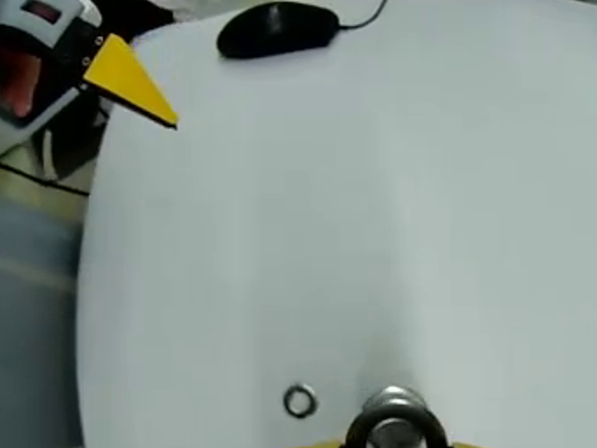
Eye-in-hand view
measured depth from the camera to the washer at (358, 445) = 0.115 metres.
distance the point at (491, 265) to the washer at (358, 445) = 0.137 metres.
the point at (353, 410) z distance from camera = 0.178 metres.
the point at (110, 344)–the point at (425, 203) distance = 0.233 metres.
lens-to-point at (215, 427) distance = 0.190 metres.
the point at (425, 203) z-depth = 0.223 metres.
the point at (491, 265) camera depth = 0.196 metres.
